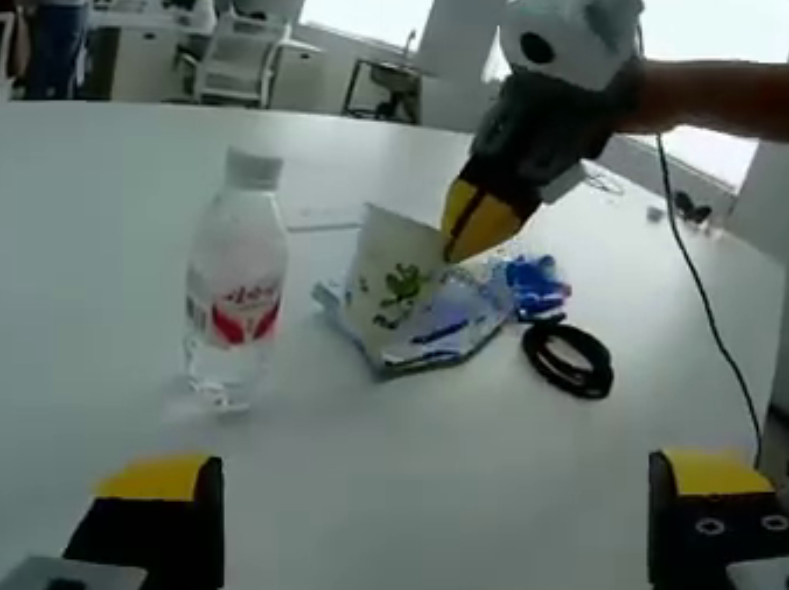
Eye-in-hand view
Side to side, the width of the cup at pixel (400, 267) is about 5 centimeters.
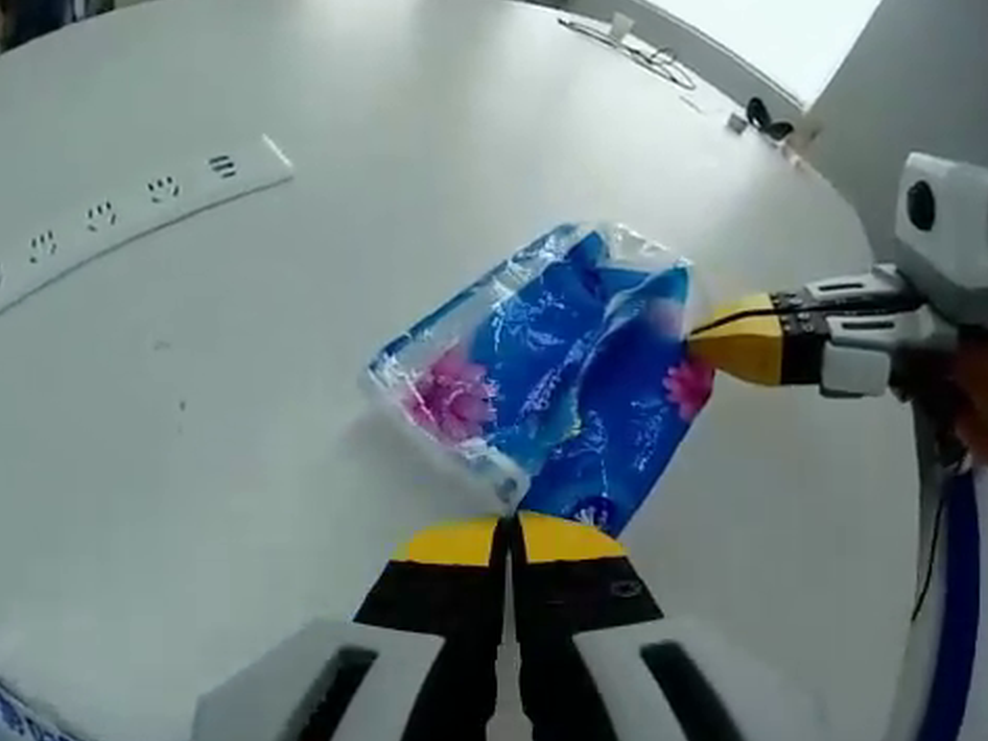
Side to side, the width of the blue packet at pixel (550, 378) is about 10 centimeters.
